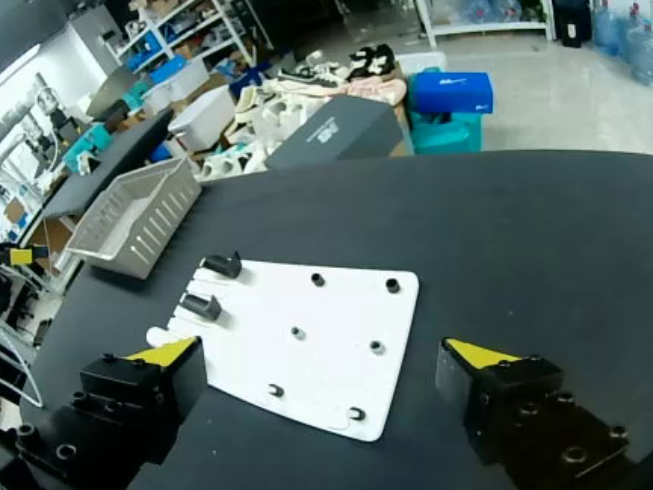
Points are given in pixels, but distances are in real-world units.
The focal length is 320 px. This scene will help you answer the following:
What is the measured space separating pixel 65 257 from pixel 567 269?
12.003 ft

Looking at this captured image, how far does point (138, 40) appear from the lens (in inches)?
129.32

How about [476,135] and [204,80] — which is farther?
[204,80]

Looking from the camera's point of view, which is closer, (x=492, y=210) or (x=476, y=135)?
(x=492, y=210)

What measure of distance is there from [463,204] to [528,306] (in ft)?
0.45

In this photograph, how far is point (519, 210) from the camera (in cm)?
29.3

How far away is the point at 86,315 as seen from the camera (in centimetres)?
50.2

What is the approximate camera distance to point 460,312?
26.0cm

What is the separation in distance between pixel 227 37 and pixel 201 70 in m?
1.01

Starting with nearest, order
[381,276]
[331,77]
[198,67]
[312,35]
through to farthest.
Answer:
[381,276], [331,77], [198,67], [312,35]

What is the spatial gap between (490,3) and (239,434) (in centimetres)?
324.9

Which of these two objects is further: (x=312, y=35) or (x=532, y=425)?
(x=312, y=35)

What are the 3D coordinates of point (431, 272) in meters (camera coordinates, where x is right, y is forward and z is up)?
(0.101, 0.296, -0.028)

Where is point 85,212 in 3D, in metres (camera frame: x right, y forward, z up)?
(-1.013, 1.057, 0.120)

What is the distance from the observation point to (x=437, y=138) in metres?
1.12

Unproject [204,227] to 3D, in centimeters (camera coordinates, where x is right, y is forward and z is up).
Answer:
(-20.2, 50.3, 2.7)

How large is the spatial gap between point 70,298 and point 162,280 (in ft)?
1.26

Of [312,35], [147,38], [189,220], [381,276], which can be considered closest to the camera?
[381,276]

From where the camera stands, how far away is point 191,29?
304.3cm

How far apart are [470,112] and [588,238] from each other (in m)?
1.07

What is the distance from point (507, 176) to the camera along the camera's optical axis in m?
0.33

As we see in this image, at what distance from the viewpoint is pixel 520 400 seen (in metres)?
0.07

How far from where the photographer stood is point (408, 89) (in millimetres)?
1139
